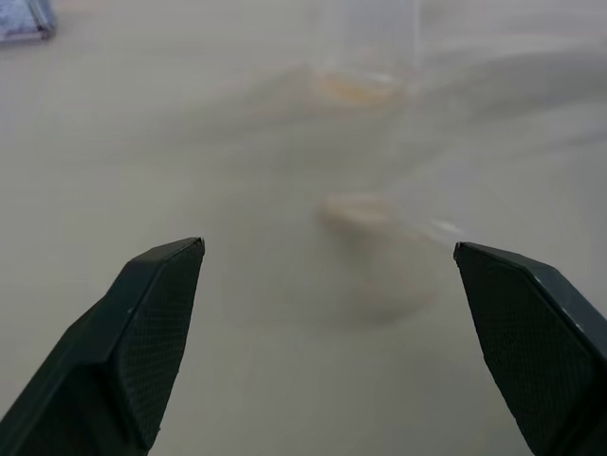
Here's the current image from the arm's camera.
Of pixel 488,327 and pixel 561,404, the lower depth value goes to pixel 561,404.
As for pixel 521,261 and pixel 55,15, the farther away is pixel 55,15.
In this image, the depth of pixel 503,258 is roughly eight centimetres.
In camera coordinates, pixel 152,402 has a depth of seven centimetres.
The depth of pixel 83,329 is six centimetres.
